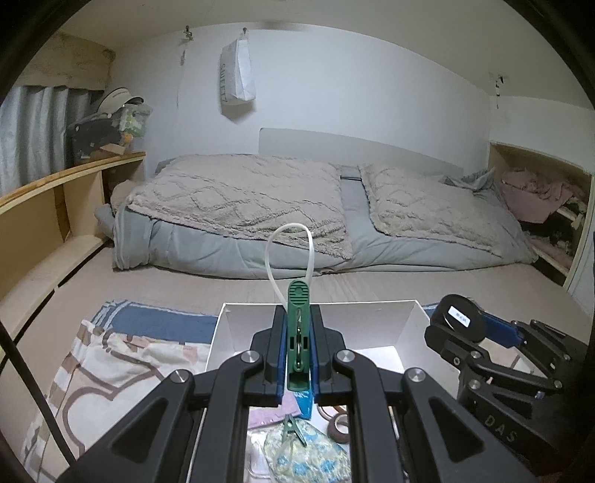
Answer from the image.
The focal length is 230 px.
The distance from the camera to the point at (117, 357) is 11 in.
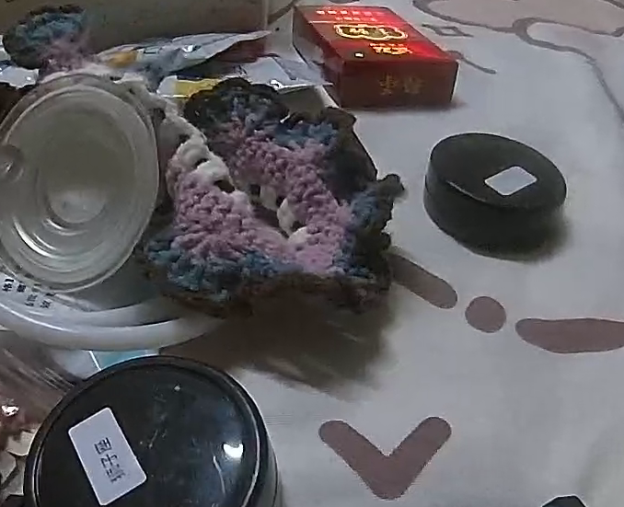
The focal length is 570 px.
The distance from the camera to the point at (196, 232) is 5 in.
